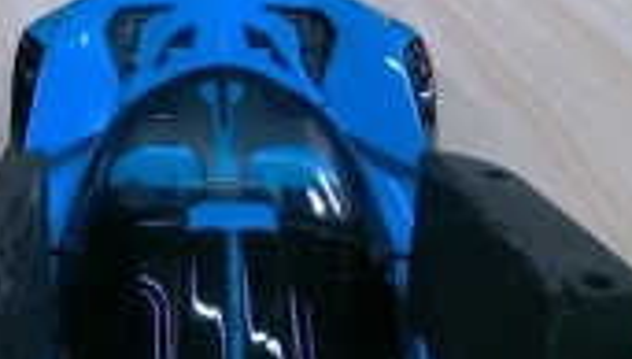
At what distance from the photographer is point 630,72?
168mm

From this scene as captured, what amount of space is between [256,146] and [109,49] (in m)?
0.03

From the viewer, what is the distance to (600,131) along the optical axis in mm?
160

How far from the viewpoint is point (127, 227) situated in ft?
0.29

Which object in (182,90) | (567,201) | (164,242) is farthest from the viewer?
(567,201)

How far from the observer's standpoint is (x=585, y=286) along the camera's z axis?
0.07m

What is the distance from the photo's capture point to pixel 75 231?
0.309 feet

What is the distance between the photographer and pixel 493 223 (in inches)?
3.18

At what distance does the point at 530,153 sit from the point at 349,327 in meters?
0.08

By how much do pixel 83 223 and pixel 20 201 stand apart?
1.7 cm

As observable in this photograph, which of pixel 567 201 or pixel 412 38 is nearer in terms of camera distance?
pixel 412 38

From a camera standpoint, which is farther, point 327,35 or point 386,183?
point 327,35

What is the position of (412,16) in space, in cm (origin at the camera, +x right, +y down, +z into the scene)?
(1.8, -3.3, 16.8)

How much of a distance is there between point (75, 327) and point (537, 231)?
4.9 centimetres

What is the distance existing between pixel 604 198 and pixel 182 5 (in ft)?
0.27

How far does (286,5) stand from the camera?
12.9cm

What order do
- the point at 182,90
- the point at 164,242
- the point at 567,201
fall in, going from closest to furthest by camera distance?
the point at 164,242 → the point at 182,90 → the point at 567,201

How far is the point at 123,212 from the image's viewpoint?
9.2 centimetres

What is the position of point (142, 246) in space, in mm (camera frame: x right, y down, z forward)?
(-19, 7, 88)

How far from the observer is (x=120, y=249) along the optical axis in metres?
0.09

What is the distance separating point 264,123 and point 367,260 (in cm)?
2.4

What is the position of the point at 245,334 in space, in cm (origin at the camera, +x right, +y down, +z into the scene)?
(-0.7, 1.6, 8.2)

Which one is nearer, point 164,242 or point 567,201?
point 164,242
